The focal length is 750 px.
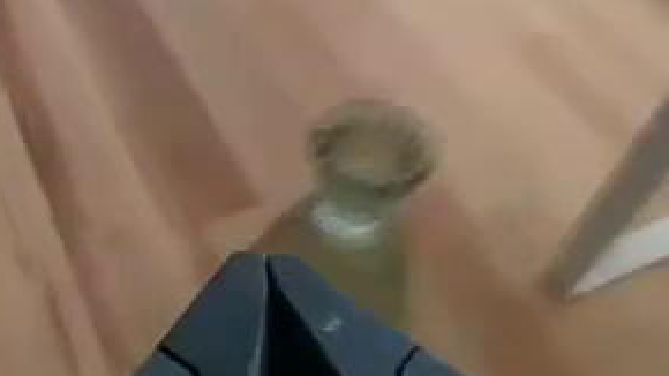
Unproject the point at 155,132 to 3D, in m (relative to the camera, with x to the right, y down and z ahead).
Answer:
(-0.083, -0.026, 0.339)

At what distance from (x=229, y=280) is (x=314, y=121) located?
27.1 centimetres

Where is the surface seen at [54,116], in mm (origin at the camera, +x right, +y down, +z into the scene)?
(-131, -33, 333)

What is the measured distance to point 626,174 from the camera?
0.273 meters

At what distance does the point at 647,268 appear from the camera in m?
0.341

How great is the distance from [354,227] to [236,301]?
234 millimetres

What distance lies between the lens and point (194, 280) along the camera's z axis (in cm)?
29.3

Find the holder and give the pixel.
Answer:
(367, 181)

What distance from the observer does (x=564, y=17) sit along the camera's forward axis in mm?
449

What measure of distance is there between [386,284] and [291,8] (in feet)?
0.591

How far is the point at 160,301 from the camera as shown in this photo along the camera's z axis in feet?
0.930

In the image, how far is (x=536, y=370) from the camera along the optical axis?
0.978ft

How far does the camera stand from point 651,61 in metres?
0.436

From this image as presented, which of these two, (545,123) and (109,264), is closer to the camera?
(109,264)

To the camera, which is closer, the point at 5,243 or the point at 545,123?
the point at 5,243

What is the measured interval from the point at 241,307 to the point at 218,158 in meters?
0.256

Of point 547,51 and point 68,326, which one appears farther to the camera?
point 547,51

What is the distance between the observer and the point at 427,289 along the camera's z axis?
312 mm
